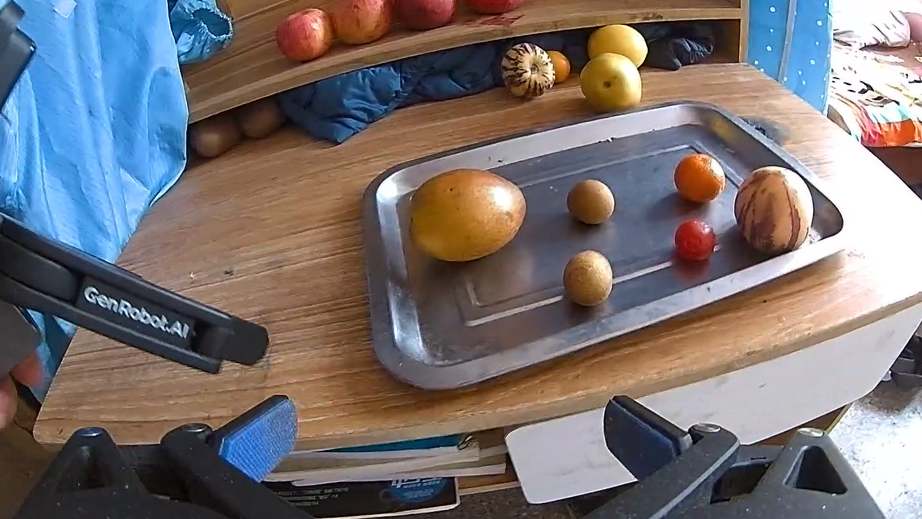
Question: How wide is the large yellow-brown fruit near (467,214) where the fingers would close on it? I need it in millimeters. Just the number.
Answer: 65

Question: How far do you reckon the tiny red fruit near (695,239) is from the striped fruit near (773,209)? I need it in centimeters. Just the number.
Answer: 4.9

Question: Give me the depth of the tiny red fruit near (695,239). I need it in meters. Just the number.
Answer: 0.238

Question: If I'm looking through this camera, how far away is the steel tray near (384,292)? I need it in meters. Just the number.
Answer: 0.258

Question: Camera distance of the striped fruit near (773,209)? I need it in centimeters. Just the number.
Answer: 21.3

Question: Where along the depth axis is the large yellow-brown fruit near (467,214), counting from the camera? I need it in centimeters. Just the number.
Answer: 25.3

